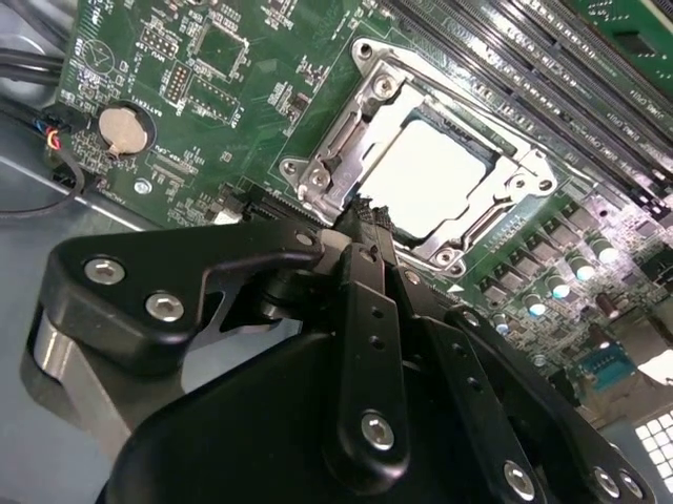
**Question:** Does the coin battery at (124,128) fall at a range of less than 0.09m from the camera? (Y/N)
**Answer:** N

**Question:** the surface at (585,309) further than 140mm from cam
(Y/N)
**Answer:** Y

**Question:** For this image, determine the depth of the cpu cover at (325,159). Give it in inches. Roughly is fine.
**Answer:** around 7in

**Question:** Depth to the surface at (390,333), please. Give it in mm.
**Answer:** around 88mm

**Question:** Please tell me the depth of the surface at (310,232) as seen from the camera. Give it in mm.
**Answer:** around 117mm

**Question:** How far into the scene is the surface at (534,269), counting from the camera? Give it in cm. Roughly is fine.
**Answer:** around 19cm

